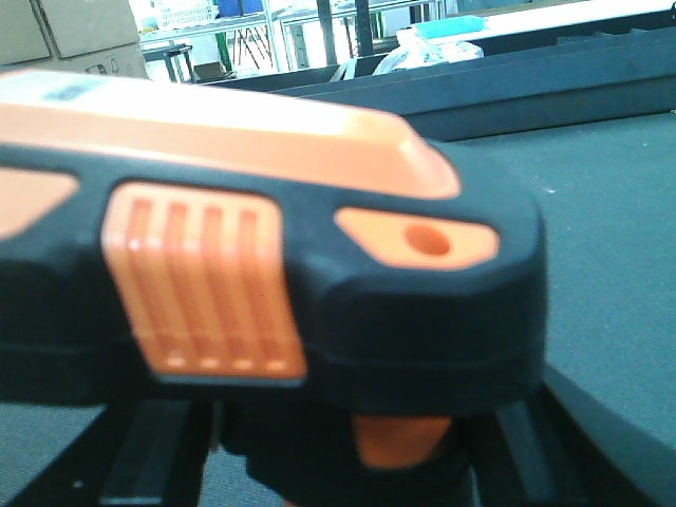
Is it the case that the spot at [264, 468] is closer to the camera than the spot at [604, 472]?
no
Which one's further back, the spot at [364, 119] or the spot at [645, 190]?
the spot at [645, 190]
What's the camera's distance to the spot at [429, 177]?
7.1 cm
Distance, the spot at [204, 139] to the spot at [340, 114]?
2.3 cm
